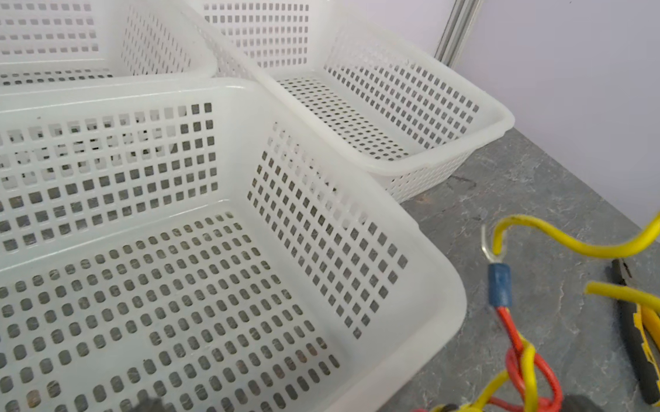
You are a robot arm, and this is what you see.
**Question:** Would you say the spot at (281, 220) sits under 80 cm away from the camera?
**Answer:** Yes

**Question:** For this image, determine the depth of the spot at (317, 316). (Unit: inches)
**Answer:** 12.4 in

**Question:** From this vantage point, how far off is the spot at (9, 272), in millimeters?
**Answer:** 286 mm

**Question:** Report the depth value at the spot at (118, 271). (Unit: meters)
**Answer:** 0.309 m

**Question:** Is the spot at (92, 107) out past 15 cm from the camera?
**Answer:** Yes

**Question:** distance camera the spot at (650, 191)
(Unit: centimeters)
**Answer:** 57.2 cm

